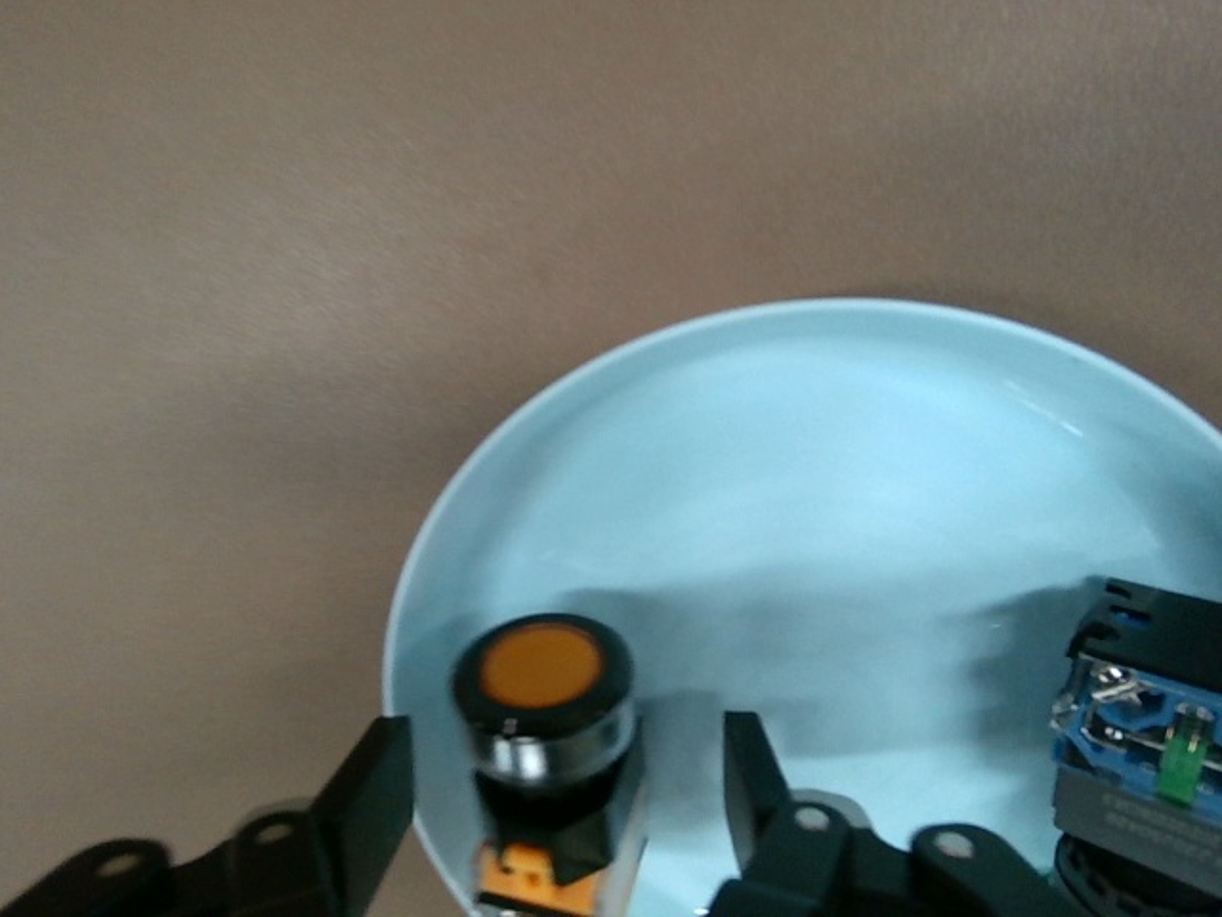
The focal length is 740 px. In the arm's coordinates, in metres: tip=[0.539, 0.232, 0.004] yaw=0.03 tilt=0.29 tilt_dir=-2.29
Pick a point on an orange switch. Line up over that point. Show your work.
Orange switch: pixel (543, 736)
Spot straight below the gripper: (570, 746)
Offset right in the picture ≈ 0.003 m
Offset up in the picture ≈ 0.023 m
Picture right, in the arm's axes = (cos(yaw), sin(yaw)) = (cos(0.03), sin(0.03)) = (1.000, 0.030)
Picture up, in the arm's axes = (-sin(yaw), cos(yaw)) = (-0.030, 1.000)
Move = offset right × picture right + offset up × picture up = 0.003 × (1.000, 0.030) + 0.023 × (-0.030, 1.000) = (0.002, 0.023) m
New position = tip + move = (0.539, 0.232) + (0.002, 0.023) = (0.541, 0.255) m
Distance to move = √(0.002² + 0.023²) = 0.023 m
Already lined up (within 0.02 m)? 0.023 ≥ 0.02, so no
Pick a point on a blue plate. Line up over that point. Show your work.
Blue plate: pixel (862, 440)
Spot straight below the gripper: (570, 746)
Offset right in the picture ≈ 0.057 m
Offset up in the picture ≈ 0.069 m
Picture right, in the arm's axes = (cos(yaw), sin(yaw)) = (cos(0.03), sin(0.03)) = (1.000, 0.030)
Picture up, in the arm's axes = (-sin(yaw), cos(yaw)) = (-0.030, 1.000)
Move = offset right × picture right + offset up × picture up = 0.057 × (1.000, 0.030) + 0.069 × (-0.030, 1.000) = (0.055, 0.071) m
New position = tip + move = (0.539, 0.232) + (0.055, 0.071) = (0.594, 0.303) m
Distance to move = √(0.055² + 0.071²) = 0.090 m
Already lined up (within 0.02 m)? 0.090 ≥ 0.02, so no
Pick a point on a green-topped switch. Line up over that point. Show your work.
Green-topped switch: pixel (1144, 736)
Spot straight below the gripper: (570, 746)
Offset right in the picture ≈ 0.103 m
Offset up in the picture ≈ 0.028 m
Picture right, in the arm's axes = (cos(yaw), sin(yaw)) = (cos(0.03), sin(0.03)) = (1.000, 0.030)
Picture up, in the arm's axes = (-sin(yaw), cos(yaw)) = (-0.030, 1.000)
Move = offset right × picture right + offset up × picture up = 0.103 × (1.000, 0.030) + 0.028 × (-0.030, 1.000) = (0.102, 0.031) m
New position = tip + move = (0.539, 0.232) + (0.102, 0.031) = (0.641, 0.263) m
Distance to move = √(0.102² + 0.031²) = 0.107 m
Already lined up (within 0.02 m)? 0.107 ≥ 0.02, so no
